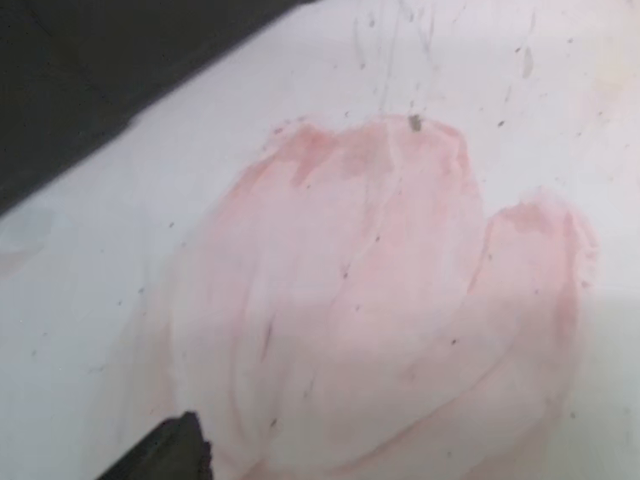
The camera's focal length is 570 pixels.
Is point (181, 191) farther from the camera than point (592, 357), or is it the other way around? Point (181, 191)
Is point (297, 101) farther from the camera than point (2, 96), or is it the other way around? Point (297, 101)
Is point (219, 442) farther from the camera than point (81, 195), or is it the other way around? Point (81, 195)
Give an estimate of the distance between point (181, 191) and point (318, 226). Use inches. 1.7 inches
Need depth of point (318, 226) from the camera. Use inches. 6.8 inches
